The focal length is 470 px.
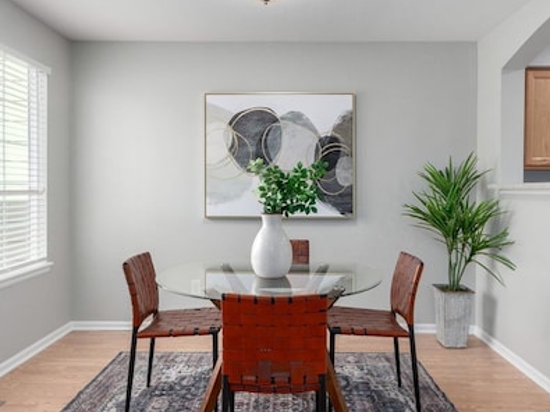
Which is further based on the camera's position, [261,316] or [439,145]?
[439,145]

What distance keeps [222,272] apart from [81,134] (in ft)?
7.01

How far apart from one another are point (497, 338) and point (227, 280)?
7.67ft

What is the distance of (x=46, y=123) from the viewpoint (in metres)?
3.66

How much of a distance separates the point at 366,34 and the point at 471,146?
4.34 feet

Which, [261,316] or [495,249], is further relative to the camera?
[495,249]

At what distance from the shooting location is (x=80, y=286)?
13.5 feet

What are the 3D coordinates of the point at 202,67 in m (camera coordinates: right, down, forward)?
(-0.63, -1.20, 4.01)

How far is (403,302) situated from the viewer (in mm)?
2681

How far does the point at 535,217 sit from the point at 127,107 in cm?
328

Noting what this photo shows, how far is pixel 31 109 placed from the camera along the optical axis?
351cm

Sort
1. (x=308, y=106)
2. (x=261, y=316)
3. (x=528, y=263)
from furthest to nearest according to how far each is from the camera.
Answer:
(x=308, y=106)
(x=528, y=263)
(x=261, y=316)

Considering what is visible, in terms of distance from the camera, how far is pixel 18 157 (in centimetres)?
336

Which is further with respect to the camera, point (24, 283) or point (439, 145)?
point (439, 145)

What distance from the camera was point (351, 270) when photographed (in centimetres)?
278

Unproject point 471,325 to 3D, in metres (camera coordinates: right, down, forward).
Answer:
(1.69, 1.02, 4.05)

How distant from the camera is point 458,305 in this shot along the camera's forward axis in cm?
361

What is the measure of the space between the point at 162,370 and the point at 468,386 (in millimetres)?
1988

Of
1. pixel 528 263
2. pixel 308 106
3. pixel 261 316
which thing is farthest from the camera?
pixel 308 106

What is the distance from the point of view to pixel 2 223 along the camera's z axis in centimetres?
317

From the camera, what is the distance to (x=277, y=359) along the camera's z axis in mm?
1880

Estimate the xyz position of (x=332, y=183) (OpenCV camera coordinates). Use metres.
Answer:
(0.49, -0.20, 3.99)

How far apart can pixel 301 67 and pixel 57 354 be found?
298 cm
